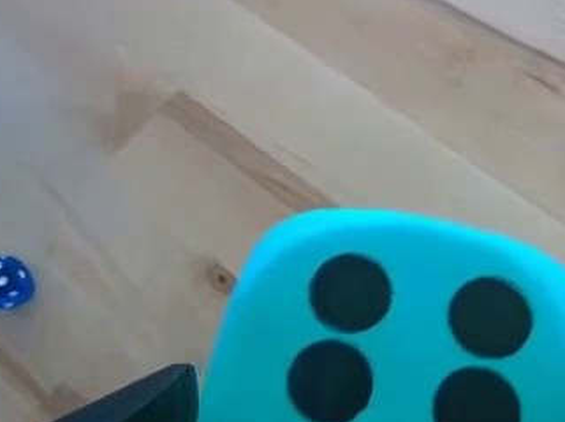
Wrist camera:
> lateral delta fingertips to the teal die at (x=395, y=405)
No need to be exact.
5 millimeters to the left
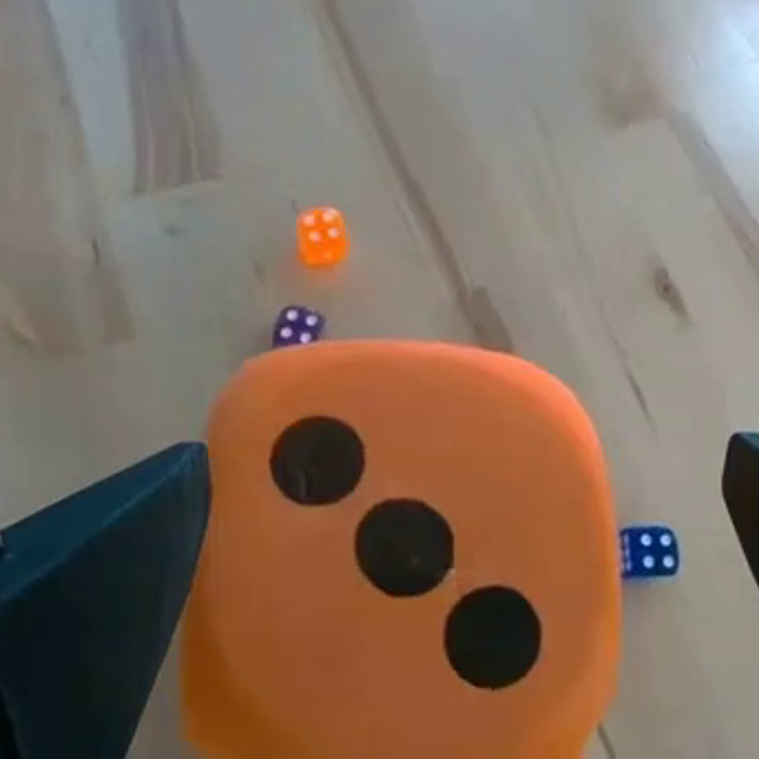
> lateral delta fingertips to the orange die at (x=419, y=543)
No need to be exact.
10 millimeters to the left
